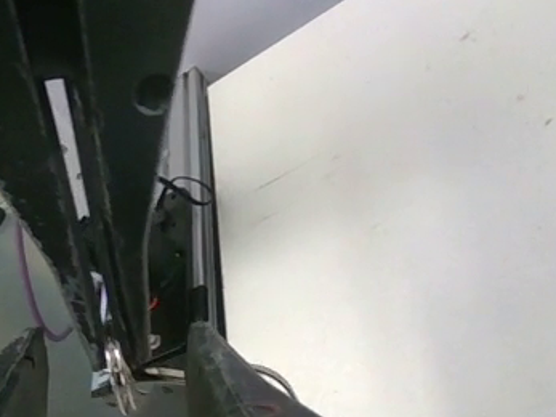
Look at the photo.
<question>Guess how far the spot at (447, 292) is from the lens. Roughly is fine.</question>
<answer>That's 19 inches.</answer>
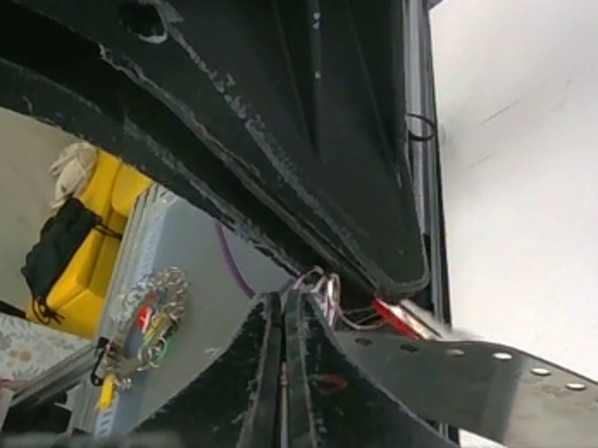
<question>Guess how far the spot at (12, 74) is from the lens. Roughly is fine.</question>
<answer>That's 6 inches.</answer>
